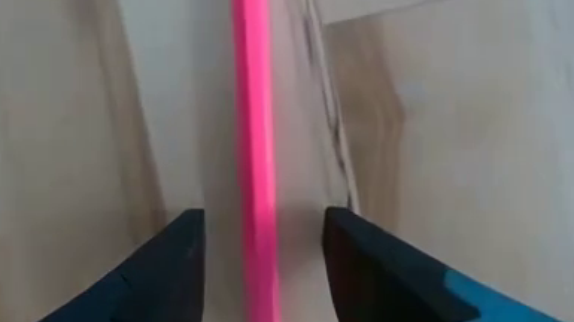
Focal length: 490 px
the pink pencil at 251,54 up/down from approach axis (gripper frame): 38 millimeters up
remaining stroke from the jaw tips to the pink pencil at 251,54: 8 millimeters
